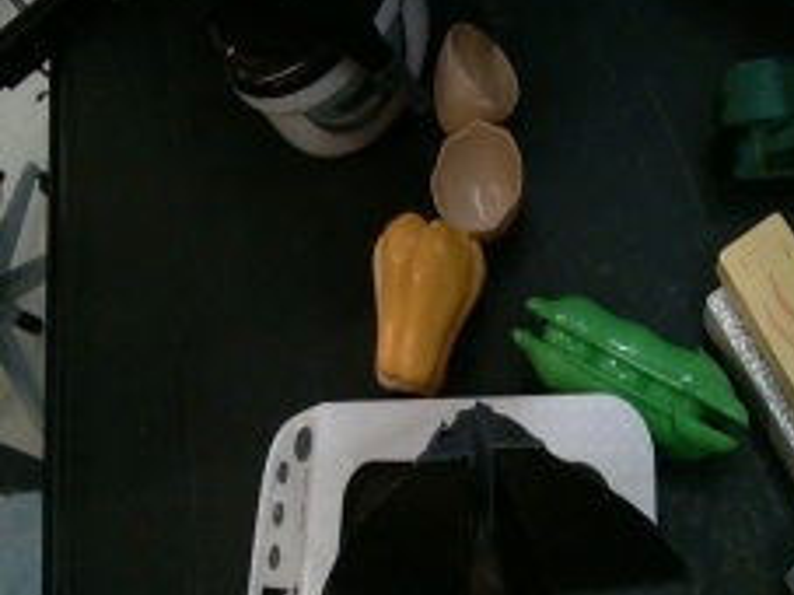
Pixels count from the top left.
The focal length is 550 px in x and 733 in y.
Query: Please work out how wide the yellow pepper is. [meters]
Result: 0.041 m.
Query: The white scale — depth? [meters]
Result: 0.247 m.
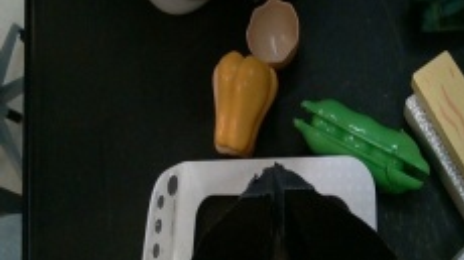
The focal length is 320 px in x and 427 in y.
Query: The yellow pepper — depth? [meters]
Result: 0.231 m.
